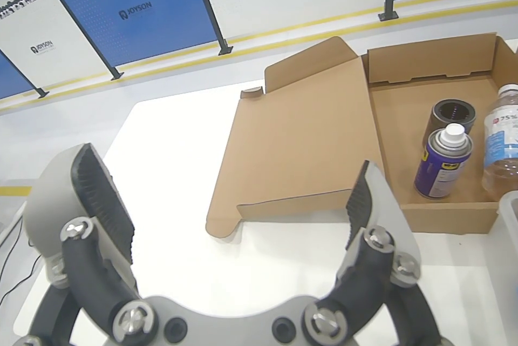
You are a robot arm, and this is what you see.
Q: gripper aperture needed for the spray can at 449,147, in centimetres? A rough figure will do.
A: 4 centimetres or so.
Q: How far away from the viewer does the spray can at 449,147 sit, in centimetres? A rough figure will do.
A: 27 centimetres from the camera.
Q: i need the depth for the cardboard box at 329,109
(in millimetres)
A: About 437 millimetres.
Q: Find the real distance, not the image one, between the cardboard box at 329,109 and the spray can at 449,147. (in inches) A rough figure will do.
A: My estimate is 8 inches.
